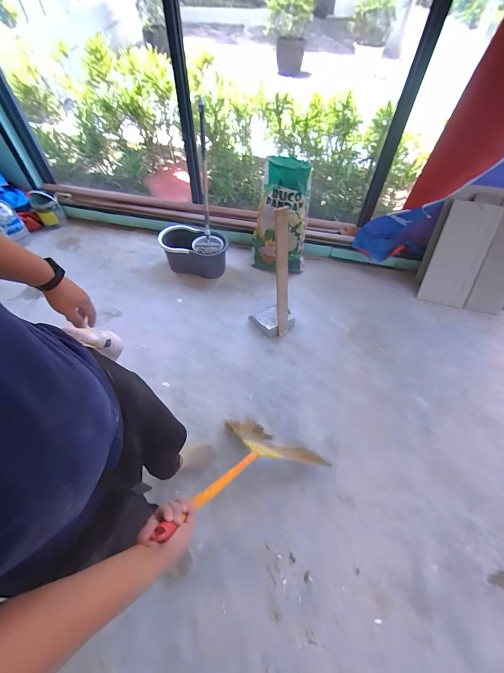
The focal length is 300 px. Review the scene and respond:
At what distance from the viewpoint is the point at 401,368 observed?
1531 millimetres

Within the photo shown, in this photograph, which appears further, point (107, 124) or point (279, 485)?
point (107, 124)

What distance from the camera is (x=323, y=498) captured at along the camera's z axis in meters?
1.193

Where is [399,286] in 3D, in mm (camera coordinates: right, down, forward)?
(935, -320, 1889)

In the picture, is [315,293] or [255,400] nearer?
[255,400]

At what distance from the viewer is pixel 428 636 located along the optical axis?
990mm

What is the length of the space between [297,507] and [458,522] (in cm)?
65.7

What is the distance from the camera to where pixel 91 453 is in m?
0.350

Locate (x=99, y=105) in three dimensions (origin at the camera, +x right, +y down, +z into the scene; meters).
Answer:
(-1.118, -1.693, 2.183)

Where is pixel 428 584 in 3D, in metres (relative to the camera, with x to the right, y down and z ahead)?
(0.635, 0.888, 1.066)

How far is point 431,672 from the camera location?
94.0 cm

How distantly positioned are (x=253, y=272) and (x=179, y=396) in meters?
0.969

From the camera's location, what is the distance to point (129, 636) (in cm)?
96.1

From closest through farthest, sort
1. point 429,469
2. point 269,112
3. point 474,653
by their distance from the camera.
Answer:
point 474,653 < point 429,469 < point 269,112

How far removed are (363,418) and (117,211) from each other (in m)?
2.177

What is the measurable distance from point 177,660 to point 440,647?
85.6 cm

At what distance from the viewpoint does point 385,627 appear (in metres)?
1.001

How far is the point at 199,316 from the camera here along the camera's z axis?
1789 millimetres

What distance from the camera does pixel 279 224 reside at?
48.07 inches

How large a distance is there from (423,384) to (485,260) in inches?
35.01

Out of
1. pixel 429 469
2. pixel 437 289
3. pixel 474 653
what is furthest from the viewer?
pixel 437 289

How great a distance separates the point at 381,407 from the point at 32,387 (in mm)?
1485

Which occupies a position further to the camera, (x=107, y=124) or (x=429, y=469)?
(x=107, y=124)
